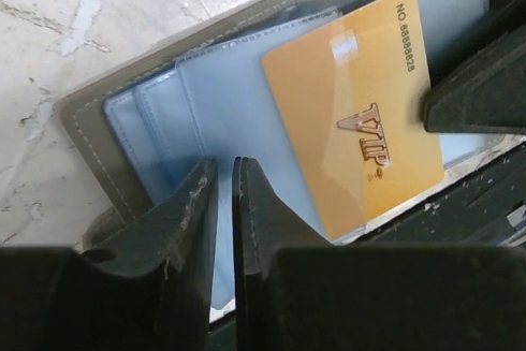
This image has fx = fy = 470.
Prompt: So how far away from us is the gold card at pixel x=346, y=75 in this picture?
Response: 0.152 metres

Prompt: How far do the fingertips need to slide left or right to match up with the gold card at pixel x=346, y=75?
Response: right by 0.038 metres

